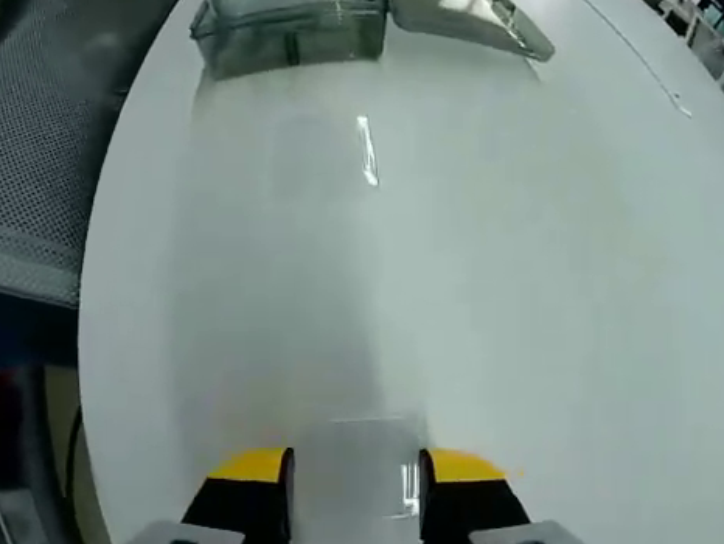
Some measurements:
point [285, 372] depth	12.7 centimeters
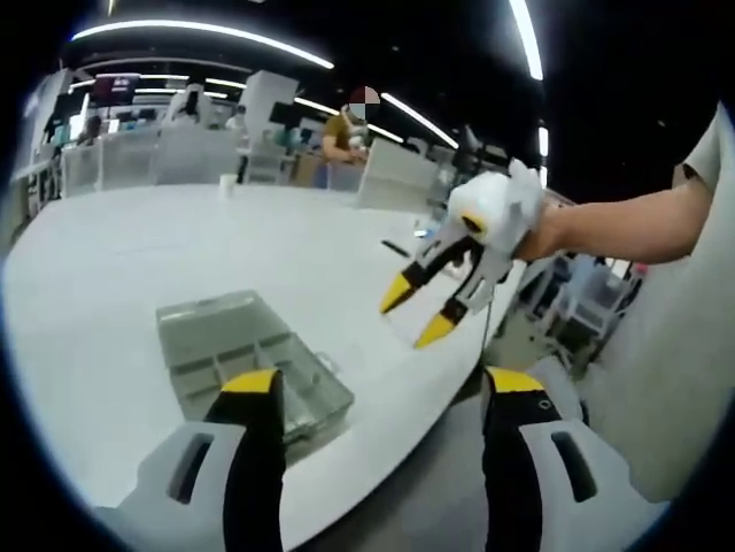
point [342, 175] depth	154.2 centimeters
